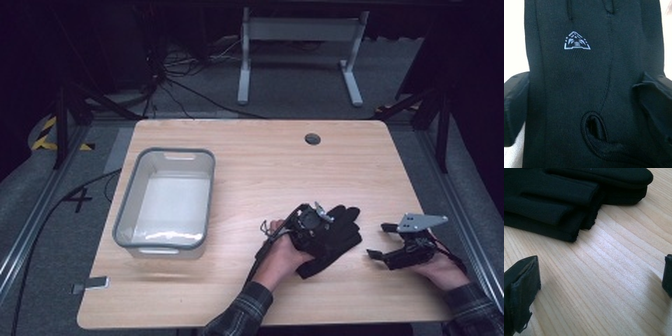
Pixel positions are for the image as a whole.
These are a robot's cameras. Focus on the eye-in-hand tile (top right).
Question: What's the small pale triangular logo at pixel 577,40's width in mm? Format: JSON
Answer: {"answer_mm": 14}

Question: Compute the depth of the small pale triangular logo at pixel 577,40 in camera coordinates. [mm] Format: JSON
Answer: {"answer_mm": 100}

